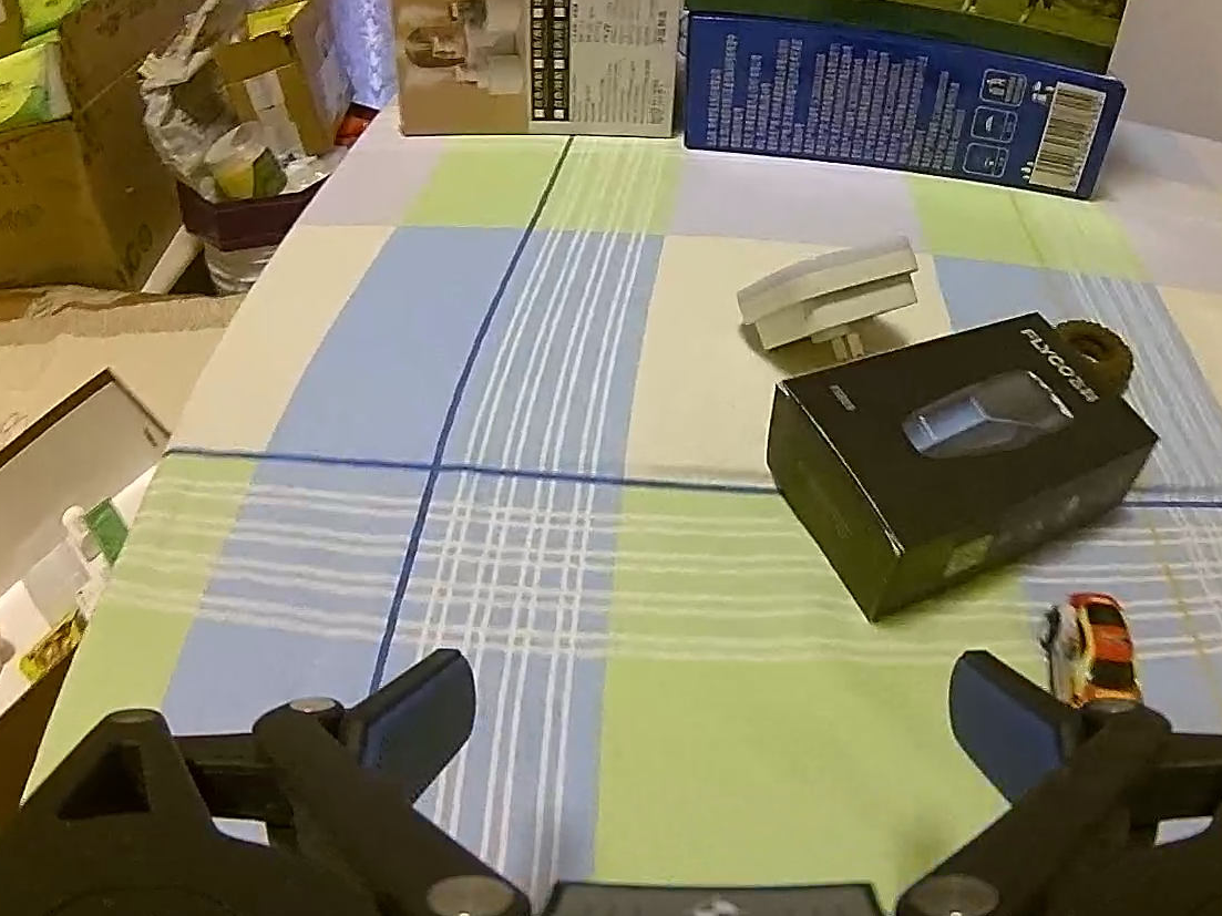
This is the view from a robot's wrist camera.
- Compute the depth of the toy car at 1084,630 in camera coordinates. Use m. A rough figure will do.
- 0.25 metres.
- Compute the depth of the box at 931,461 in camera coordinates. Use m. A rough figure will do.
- 0.26 metres.
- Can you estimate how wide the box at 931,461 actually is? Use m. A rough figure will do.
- 0.09 metres.
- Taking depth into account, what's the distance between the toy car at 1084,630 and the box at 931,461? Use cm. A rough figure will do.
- 8 centimetres.
